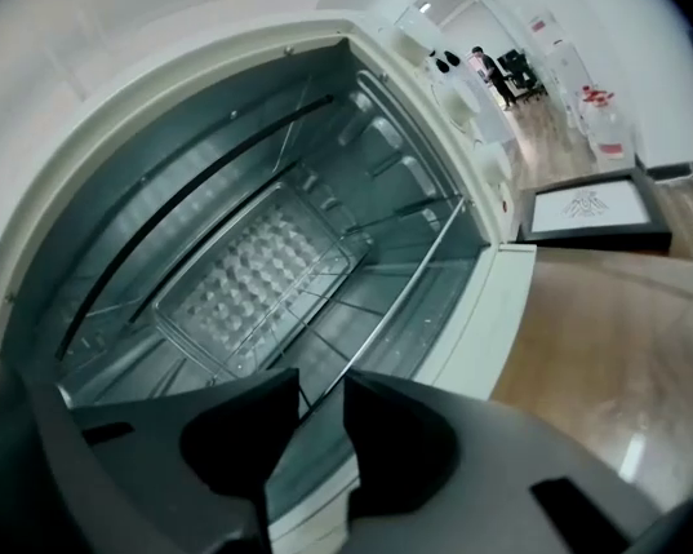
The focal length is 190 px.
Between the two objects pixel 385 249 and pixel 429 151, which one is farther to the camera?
pixel 385 249

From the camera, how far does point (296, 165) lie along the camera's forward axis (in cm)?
25.5

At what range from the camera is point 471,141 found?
0.426 feet

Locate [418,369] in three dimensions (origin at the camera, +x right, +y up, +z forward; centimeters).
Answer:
(5.3, -6.6, 13.0)

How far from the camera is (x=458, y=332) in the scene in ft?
0.433

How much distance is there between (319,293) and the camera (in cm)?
34.4

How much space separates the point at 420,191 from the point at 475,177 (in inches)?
1.98

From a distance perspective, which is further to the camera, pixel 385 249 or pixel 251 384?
pixel 385 249

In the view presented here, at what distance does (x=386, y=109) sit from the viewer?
0.409 feet

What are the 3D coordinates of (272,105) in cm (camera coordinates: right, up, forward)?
(-4.9, 12.3, 10.5)

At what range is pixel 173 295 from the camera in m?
0.224

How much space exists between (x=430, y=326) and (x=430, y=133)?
0.152m

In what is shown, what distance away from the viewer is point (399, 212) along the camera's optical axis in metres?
0.210

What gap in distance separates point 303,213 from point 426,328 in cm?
26.5

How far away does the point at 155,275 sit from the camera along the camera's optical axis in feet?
0.609

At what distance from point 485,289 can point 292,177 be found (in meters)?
0.294

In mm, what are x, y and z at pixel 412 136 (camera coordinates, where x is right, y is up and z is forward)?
(55, 110, 133)

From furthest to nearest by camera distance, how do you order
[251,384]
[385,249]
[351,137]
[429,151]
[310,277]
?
[310,277] → [385,249] → [351,137] → [429,151] → [251,384]

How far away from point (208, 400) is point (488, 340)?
15.9 cm

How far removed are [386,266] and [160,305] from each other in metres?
0.354

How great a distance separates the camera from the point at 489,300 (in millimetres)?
134

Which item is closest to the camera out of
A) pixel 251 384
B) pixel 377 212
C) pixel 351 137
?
pixel 251 384

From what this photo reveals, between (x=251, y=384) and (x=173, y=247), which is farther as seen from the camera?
(x=173, y=247)
